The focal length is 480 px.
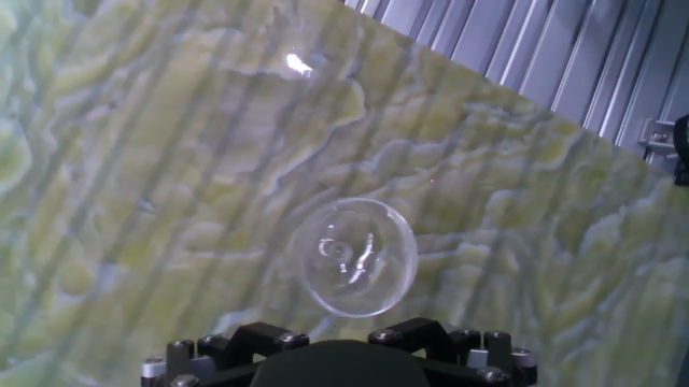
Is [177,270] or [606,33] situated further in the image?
[606,33]

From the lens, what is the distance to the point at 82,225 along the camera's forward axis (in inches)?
16.55

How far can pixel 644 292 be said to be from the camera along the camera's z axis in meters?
0.50

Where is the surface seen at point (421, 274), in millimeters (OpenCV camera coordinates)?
(70, 81, 462)

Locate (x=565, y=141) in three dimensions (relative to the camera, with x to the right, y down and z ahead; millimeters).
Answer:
(224, -49, 501)

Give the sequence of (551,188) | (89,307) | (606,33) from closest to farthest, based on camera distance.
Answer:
(89,307) → (551,188) → (606,33)

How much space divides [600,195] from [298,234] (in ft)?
1.02

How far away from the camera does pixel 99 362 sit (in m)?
0.41

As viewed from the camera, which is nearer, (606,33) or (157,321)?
(157,321)

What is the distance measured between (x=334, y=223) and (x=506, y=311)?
0.19 m

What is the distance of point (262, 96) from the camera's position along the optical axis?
455 mm

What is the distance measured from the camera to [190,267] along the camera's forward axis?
43.1 cm

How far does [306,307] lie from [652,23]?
483 millimetres

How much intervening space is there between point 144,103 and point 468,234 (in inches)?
12.81

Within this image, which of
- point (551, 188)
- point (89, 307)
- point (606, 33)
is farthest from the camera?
point (606, 33)

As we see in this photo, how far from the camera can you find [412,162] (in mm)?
471

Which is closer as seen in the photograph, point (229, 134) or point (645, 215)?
point (229, 134)

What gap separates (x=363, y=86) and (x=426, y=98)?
6.4 cm

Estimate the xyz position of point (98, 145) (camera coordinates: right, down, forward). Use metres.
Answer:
(-0.218, -0.038, 0.428)

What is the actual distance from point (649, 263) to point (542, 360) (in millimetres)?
155

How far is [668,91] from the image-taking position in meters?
0.53

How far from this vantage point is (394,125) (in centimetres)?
47.2

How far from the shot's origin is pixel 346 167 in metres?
0.46
